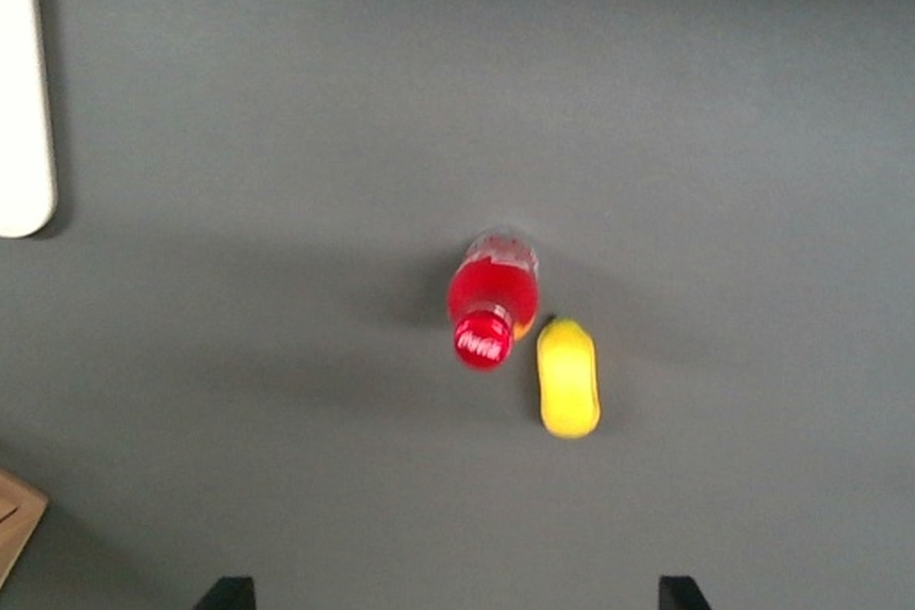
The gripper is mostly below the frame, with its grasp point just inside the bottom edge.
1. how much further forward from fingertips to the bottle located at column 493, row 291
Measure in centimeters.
21.2 centimeters.
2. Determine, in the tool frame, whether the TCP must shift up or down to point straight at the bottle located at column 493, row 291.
Up.
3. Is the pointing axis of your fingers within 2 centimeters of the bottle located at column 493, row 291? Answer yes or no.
No.
